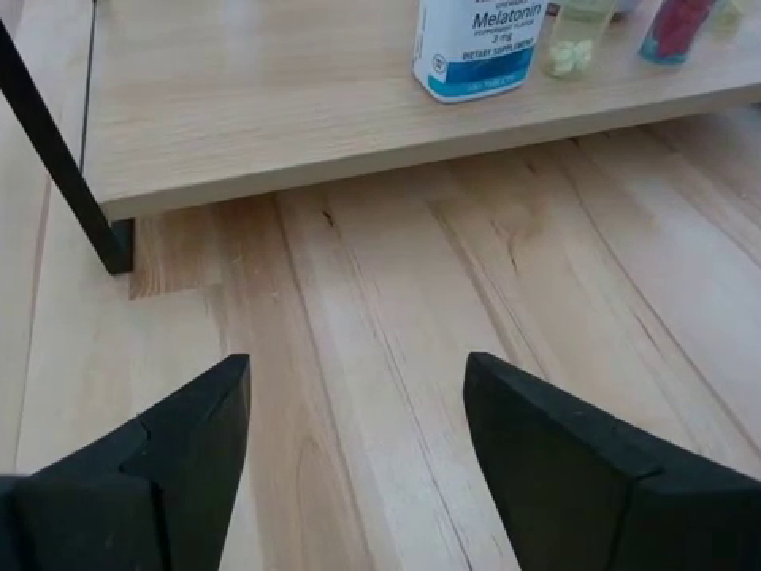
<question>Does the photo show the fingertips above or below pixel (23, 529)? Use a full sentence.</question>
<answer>In the photo, the fingertips are above pixel (23, 529).</answer>
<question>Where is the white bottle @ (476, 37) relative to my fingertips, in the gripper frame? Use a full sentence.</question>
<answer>In the end effector's own frame, reaching the white bottle @ (476, 37) takes a move of 5.5 cm to the right, 7.8 cm up and 14.6 cm forward.</answer>
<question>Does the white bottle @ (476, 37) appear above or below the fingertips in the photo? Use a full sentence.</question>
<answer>The white bottle @ (476, 37) appears above the fingertips in the photo.</answer>
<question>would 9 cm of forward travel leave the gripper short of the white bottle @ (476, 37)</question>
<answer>yes</answer>
